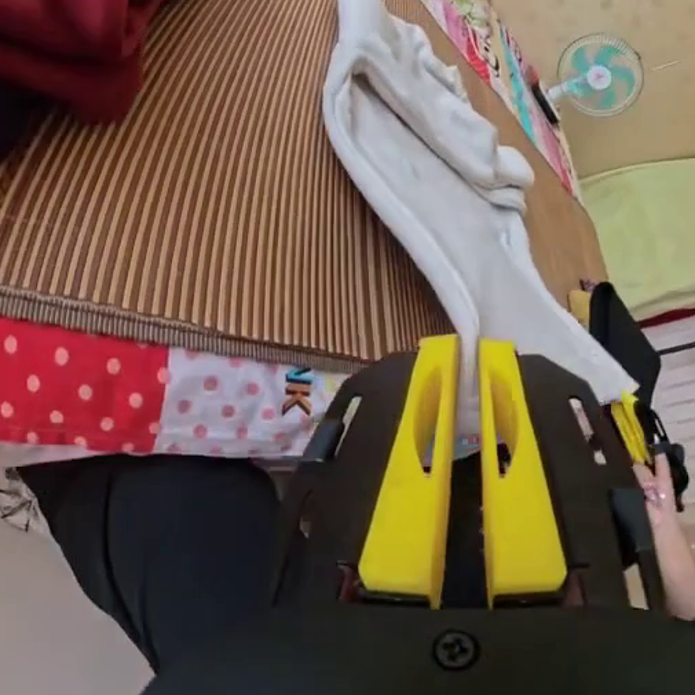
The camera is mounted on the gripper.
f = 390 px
(1) Which is closer to where the photo was taken from, the point at (618,91) or the point at (694,238)?
Solution: the point at (618,91)
(2) Which is closer to where the photo was taken from, the point at (231,172) or the point at (171,435)?
Solution: the point at (171,435)
(3) Which is closer to where the photo was taken from, the point at (197,603) or the point at (284,146)?
Solution: the point at (197,603)
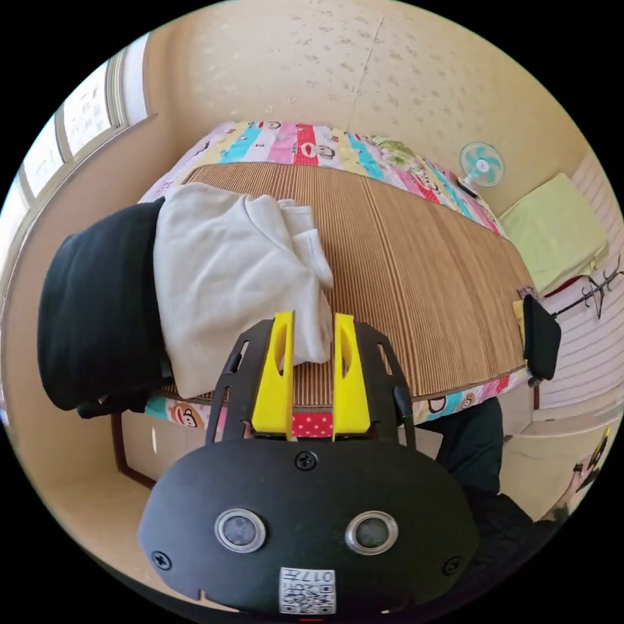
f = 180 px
(4) Which is closer to where the photo was taken from, the point at (433,346) or the point at (420,408)?
Solution: the point at (420,408)
(5) Which is closer to where the photo was taken from, the point at (466,221) or the point at (412,361)?
Solution: the point at (412,361)
(6) Which is closer to where the photo was taken from, the point at (315,377) or the point at (411,194)?
Solution: the point at (315,377)
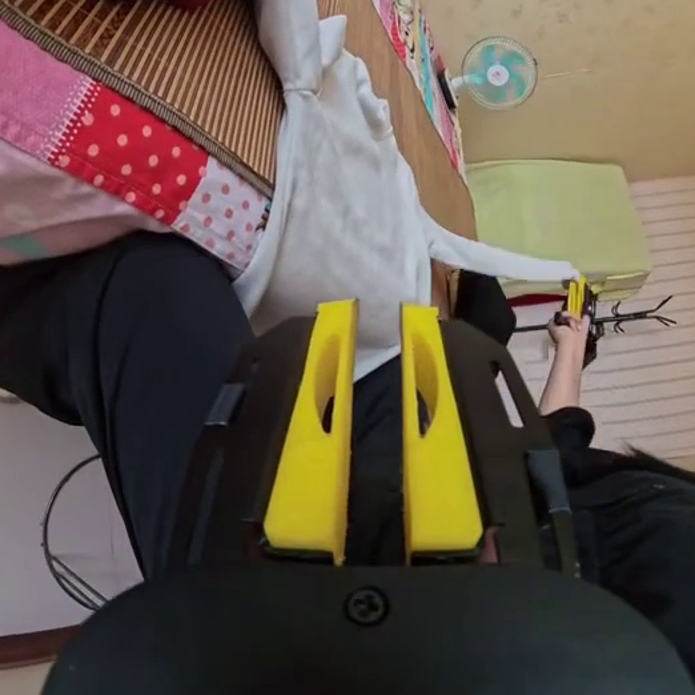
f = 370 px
(7) Which is closer to where the photo was taken from, the point at (191,373) or the point at (619,24)?
Solution: the point at (191,373)
(8) Which is closer to where the photo was taken from, the point at (246,19) or the point at (155,505)?
Solution: the point at (155,505)
(9) Which is closer to where the photo was taken from, the point at (171,354) or the point at (687,229)?
Solution: the point at (171,354)
